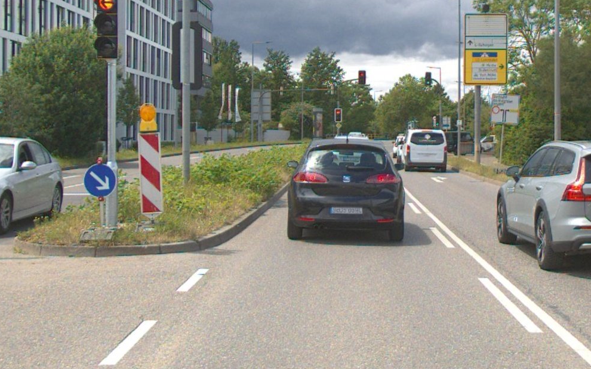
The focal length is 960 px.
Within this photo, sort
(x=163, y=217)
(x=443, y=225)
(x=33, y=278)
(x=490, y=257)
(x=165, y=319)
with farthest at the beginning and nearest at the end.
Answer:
(x=443, y=225) → (x=163, y=217) → (x=490, y=257) → (x=33, y=278) → (x=165, y=319)

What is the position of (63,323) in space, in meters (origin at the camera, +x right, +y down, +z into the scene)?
(-1.87, 1.07, 8.04)

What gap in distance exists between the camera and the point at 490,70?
159 ft

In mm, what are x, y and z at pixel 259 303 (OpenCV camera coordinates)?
(-318, 1040, 8953)

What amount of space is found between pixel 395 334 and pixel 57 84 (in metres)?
37.7

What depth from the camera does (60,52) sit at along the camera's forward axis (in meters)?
42.6

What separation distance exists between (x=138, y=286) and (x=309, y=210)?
3.98m

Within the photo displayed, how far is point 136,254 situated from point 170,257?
1.37 feet

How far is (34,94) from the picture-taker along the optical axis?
36125mm

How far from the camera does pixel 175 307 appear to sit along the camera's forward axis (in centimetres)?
873

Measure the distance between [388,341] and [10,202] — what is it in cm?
977

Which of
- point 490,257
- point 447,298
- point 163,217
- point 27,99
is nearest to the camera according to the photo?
point 447,298

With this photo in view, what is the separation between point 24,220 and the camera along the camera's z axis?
15802mm

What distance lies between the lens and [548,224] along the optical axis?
1112 centimetres

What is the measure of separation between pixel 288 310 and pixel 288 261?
327cm

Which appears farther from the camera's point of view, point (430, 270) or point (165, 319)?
point (430, 270)

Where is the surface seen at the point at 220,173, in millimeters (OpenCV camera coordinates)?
(-1533, -216, 19962)

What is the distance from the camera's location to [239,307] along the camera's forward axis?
28.4ft

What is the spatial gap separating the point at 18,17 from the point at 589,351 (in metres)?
64.7

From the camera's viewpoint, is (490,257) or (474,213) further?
(474,213)

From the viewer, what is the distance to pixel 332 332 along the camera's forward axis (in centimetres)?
761

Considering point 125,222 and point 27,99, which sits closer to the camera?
point 125,222

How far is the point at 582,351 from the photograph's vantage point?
6857 millimetres
